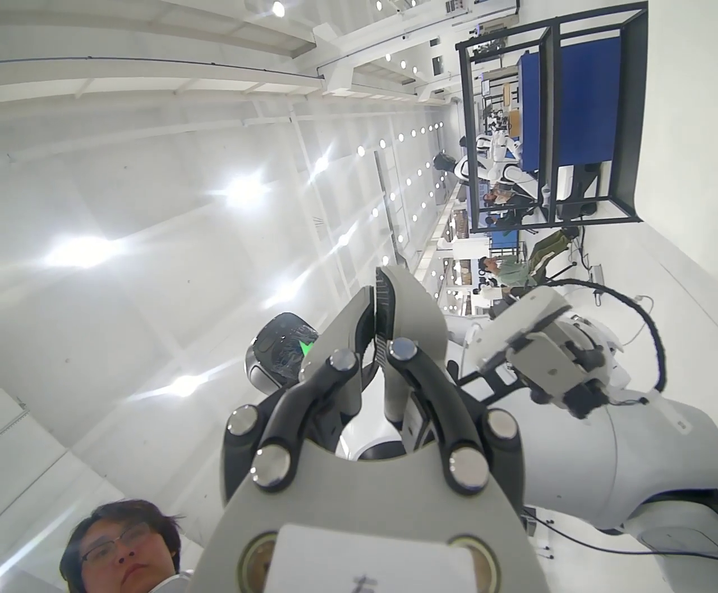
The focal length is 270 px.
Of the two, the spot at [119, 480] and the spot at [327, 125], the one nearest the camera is the spot at [119, 480].
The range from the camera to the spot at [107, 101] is 3.3 m.
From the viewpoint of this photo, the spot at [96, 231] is 3.3 m away.
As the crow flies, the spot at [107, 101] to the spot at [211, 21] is 2.0 m.
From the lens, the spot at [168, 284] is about 4.1 m away.
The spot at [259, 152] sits 5.1 m from the camera.
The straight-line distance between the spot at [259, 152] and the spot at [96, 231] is 3.1 m.
